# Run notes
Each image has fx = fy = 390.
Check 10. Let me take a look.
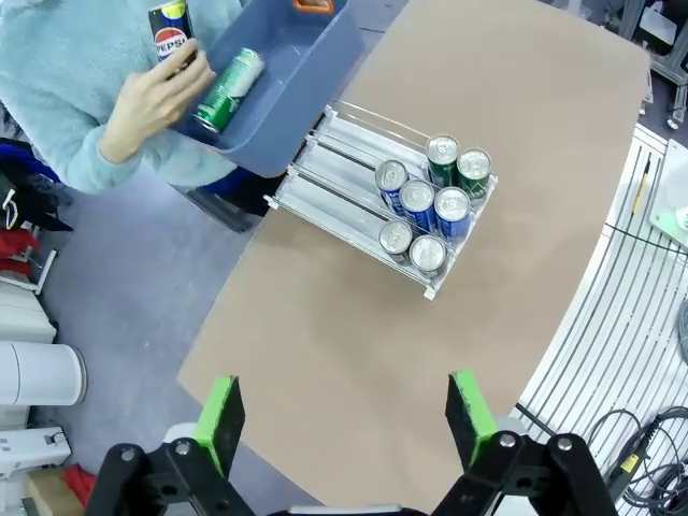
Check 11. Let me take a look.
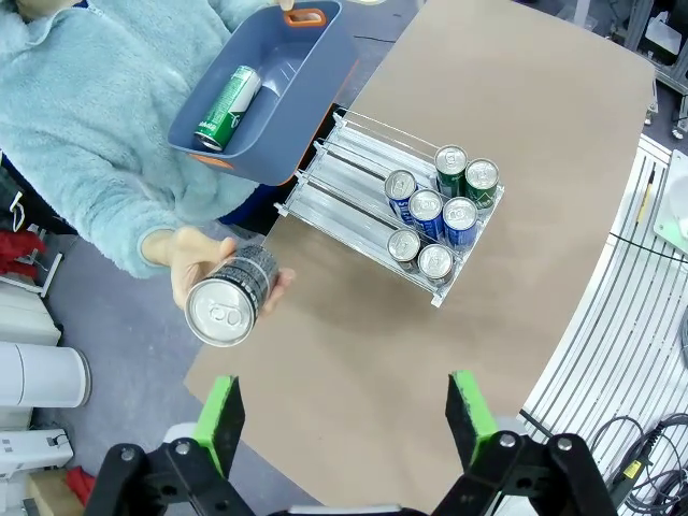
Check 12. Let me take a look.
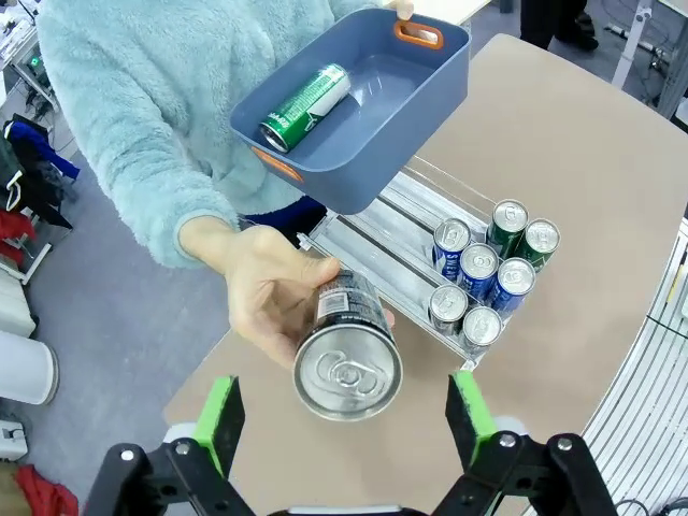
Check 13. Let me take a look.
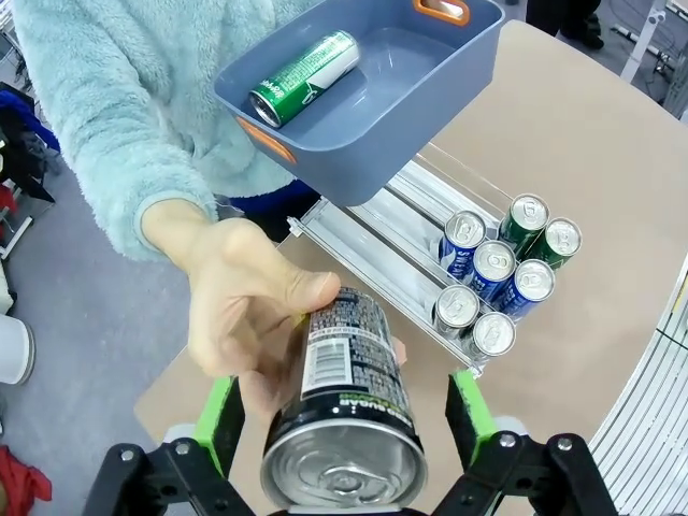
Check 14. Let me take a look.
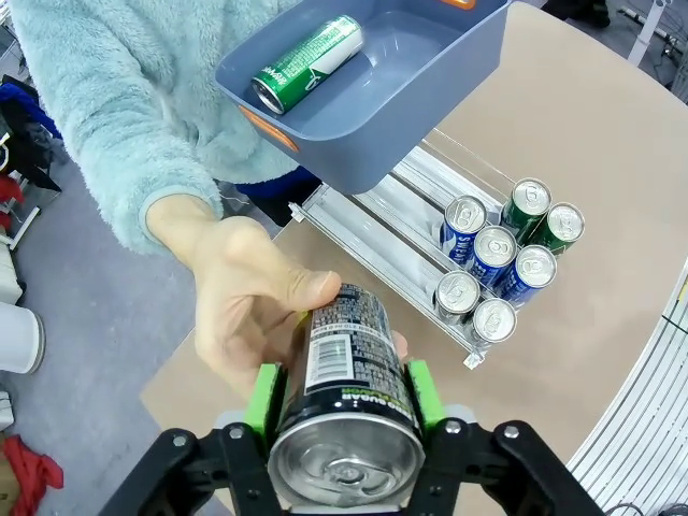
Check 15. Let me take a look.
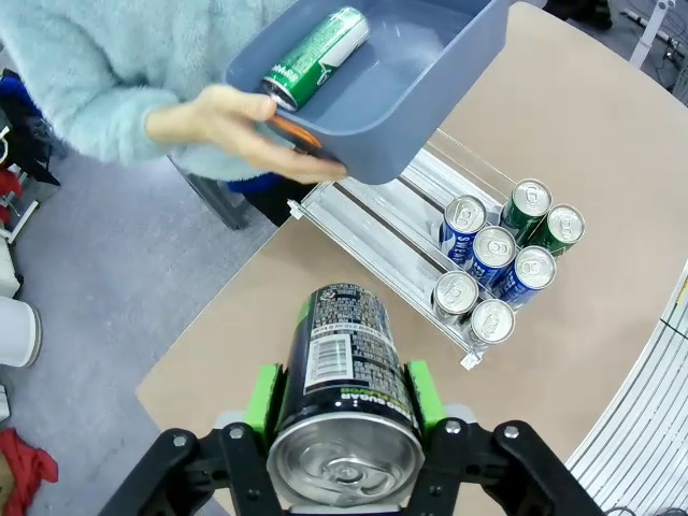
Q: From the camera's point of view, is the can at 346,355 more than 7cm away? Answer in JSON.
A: {"estimate": true}
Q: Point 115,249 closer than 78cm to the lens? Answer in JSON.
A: {"estimate": false}
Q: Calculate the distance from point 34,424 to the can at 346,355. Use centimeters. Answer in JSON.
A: {"estimate_cm": 243.8}
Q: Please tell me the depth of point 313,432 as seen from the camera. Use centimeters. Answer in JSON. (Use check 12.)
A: {"estimate_cm": 59.6}
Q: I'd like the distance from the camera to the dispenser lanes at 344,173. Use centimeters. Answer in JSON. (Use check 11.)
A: {"estimate_cm": 77.0}
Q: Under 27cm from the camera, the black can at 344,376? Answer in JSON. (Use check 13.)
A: {"estimate": true}
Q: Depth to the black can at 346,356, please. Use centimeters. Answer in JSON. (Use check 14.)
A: {"estimate_cm": 12.8}
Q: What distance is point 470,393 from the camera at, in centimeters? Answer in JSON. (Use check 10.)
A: {"estimate_cm": 12.3}
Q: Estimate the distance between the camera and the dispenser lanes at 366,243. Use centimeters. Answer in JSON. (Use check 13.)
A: {"estimate_cm": 61.8}
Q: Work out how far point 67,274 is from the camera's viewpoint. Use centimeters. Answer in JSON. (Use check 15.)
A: {"estimate_cm": 177.5}
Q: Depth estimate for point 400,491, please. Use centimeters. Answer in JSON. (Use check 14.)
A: {"estimate_cm": 10.8}
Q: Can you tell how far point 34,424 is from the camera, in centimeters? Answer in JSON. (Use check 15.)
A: {"estimate_cm": 154.9}
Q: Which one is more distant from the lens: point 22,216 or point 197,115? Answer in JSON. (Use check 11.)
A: {"estimate": "point 22,216"}
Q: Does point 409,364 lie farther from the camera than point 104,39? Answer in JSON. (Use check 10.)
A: {"estimate": true}
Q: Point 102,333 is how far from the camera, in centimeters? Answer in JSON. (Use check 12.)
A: {"estimate_cm": 178.5}
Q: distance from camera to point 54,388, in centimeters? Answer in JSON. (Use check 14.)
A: {"estimate_cm": 160.7}
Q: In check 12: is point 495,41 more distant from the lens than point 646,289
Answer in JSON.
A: {"estimate": true}
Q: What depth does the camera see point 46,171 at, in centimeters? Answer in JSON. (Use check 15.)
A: {"estimate_cm": 184.7}
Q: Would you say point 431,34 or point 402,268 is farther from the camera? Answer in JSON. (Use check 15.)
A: {"estimate": "point 402,268"}
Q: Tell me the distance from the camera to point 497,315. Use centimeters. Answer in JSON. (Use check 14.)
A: {"estimate_cm": 42.6}
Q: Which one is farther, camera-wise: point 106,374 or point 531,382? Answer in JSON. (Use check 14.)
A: {"estimate": "point 106,374"}
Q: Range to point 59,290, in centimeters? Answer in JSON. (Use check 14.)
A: {"estimate_cm": 177.8}
